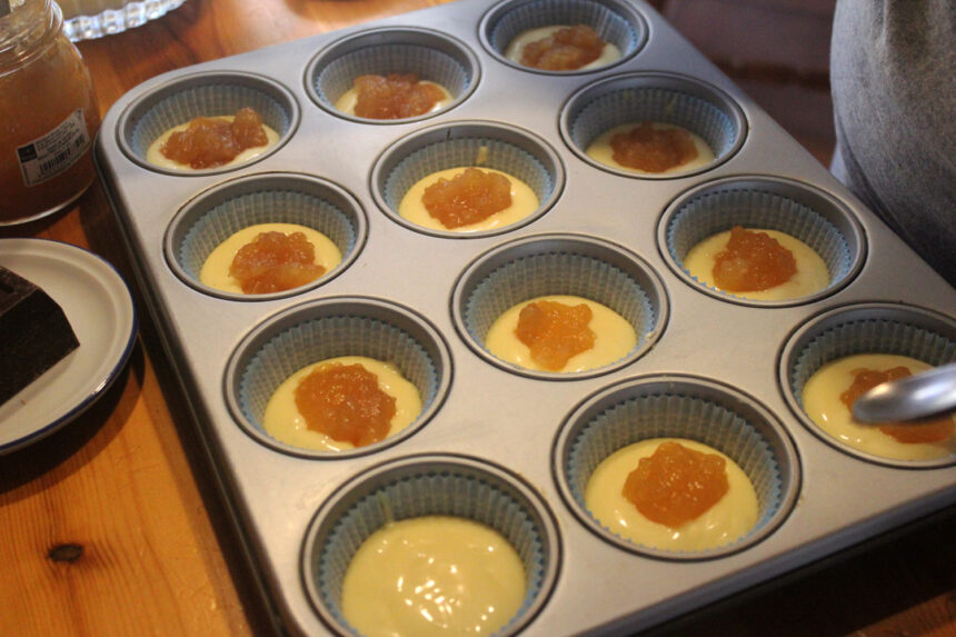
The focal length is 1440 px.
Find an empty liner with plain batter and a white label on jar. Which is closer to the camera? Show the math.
Empty liner with plain batter: at (429, 499), depth ≈ 43.1 cm
White label on jar: at (55, 150), depth ≈ 52.0 cm
Compare the depths: 43.1 < 52.0
Closer to the camera: empty liner with plain batter
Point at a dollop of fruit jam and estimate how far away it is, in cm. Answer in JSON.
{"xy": [216, 139], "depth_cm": 54.6}
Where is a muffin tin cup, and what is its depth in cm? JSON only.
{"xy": [686, 421], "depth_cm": 45.5}
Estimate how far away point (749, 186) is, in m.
0.52
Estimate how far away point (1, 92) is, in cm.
49.5
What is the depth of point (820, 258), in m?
0.52
